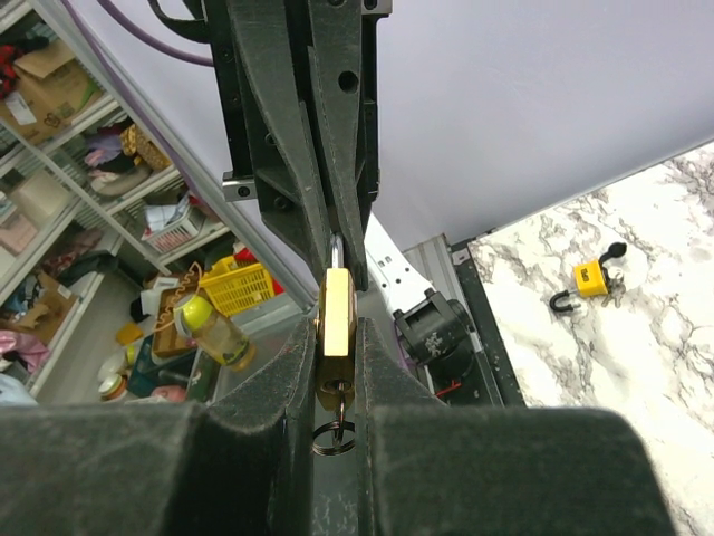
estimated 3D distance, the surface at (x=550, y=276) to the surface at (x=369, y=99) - 53 cm
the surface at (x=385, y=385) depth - 9 cm
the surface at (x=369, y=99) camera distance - 21 cm
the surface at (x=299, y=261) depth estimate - 85 cm
